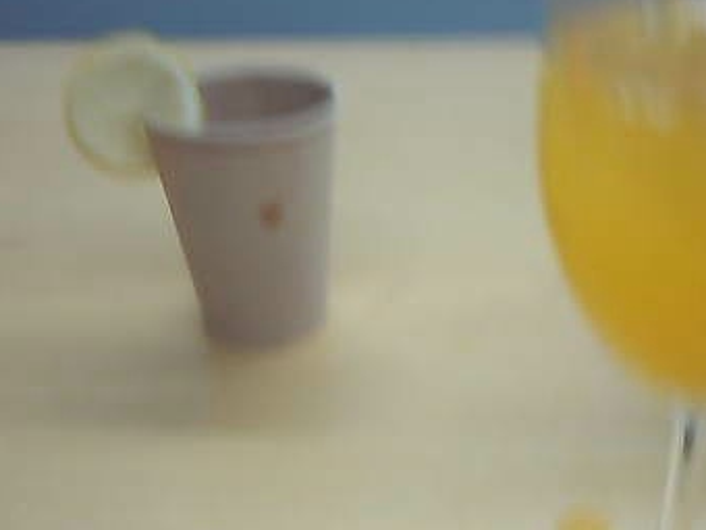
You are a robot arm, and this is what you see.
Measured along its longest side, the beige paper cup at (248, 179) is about 11 cm.
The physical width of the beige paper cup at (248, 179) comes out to 6 cm.
